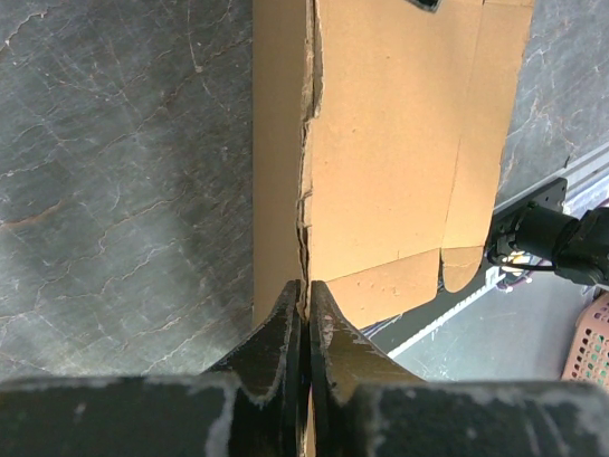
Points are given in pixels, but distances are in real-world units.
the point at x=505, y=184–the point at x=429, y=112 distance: 192mm
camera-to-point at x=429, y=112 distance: 412mm
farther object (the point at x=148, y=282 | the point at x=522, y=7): the point at x=522, y=7
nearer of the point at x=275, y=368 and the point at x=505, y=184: the point at x=275, y=368
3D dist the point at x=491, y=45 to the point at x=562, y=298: 537mm
